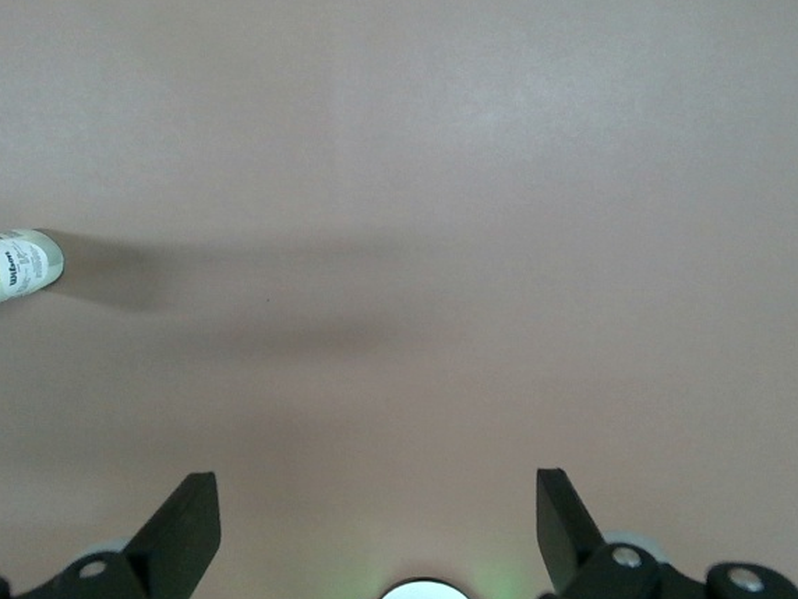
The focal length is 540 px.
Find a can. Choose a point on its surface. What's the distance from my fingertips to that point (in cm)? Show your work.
Where the fingertips would meet: at (378, 479), depth ≈ 16.4 cm
Can: at (17, 265), depth ≈ 56.1 cm
Ahead = object depth - fingertip depth = 56.1 - 16.4 = 39.7 cm
Right of the fingertips ≈ -40.5 cm
Down from the fingertips ≈ -7.7 cm
Total distance = sqrt(ahead^2 + right^2 + down^2) = sqrt(39.7^2 + (-40.5)^2 + (-7.7)^2) = 57.2 cm
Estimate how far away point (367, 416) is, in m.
0.670
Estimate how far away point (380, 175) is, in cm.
60.4
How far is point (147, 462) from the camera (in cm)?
69.6
